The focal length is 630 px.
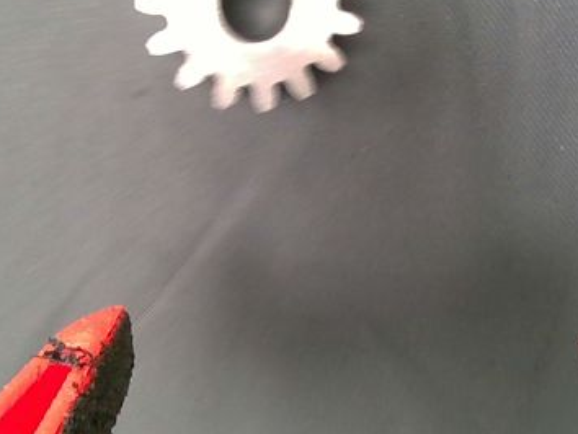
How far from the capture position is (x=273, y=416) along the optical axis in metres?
0.173

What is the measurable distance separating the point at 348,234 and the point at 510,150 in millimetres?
46

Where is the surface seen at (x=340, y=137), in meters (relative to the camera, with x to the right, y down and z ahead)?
(0.013, -0.020, 0.153)

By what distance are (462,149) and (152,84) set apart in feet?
0.255

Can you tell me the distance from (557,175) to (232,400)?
104 mm

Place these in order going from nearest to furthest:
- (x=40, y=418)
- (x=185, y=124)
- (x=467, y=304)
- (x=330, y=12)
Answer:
(x=40, y=418), (x=330, y=12), (x=185, y=124), (x=467, y=304)

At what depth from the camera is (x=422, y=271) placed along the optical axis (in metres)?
0.166

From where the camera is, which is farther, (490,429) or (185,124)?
(490,429)

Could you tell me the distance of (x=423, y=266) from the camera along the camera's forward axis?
165 mm

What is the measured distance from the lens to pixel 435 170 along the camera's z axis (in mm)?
157

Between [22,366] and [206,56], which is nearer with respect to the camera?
[206,56]

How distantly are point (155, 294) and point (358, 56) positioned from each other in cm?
7.8

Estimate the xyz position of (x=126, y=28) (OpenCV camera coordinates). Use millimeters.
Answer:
(-37, -43, 142)

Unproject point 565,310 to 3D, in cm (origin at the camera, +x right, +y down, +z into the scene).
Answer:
(7.7, 2.6, 17.5)

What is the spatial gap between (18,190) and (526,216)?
0.128 meters

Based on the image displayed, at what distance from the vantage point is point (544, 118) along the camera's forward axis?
0.506ft

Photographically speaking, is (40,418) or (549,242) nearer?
(40,418)

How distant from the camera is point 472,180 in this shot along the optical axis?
15.8 cm

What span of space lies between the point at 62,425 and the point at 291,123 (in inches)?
3.68

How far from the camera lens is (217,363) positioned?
16.8cm

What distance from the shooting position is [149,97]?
14.7cm

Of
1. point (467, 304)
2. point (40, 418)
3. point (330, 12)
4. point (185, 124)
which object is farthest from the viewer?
point (467, 304)

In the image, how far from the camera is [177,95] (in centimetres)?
14.7
